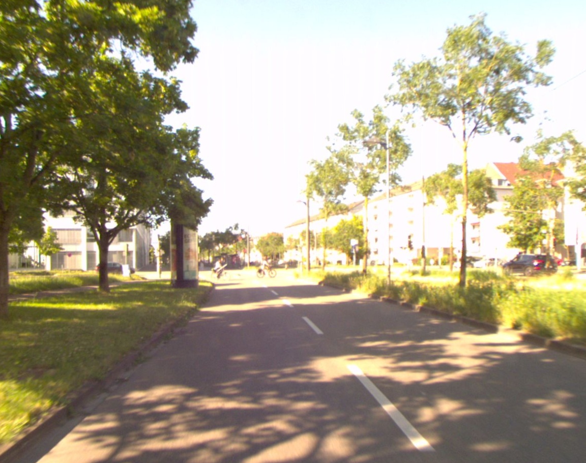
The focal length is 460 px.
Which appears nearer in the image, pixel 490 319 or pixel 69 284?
pixel 490 319

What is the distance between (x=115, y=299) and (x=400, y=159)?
45.0 ft

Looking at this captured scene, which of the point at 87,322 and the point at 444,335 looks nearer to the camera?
the point at 444,335

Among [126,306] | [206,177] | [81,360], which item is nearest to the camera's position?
[81,360]

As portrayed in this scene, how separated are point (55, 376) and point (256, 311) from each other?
31.5ft

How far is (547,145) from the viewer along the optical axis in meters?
24.1

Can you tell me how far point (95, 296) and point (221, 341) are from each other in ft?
39.1

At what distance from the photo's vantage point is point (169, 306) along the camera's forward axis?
1490 centimetres

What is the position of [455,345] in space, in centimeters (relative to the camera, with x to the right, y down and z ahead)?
(293, 212, 862)

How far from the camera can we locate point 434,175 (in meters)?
36.2

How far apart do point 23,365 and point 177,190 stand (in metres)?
15.0

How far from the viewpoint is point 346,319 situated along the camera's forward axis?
12.5 metres

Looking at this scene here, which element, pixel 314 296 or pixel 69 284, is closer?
pixel 314 296

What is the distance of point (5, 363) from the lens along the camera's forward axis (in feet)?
21.4

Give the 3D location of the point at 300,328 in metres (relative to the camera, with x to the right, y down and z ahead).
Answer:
(0.14, 2.40, 11.32)

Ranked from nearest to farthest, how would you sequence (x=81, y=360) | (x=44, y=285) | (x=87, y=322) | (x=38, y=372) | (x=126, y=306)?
(x=38, y=372) < (x=81, y=360) < (x=87, y=322) < (x=126, y=306) < (x=44, y=285)

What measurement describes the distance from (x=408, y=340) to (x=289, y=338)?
2.41 metres

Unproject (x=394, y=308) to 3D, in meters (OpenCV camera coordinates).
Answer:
(3.14, 2.48, 14.84)

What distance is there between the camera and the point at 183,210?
1848 centimetres

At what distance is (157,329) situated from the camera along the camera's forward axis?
1033 centimetres

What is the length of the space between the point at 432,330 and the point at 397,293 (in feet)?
18.4

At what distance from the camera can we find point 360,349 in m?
8.39

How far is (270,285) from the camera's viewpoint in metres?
30.0
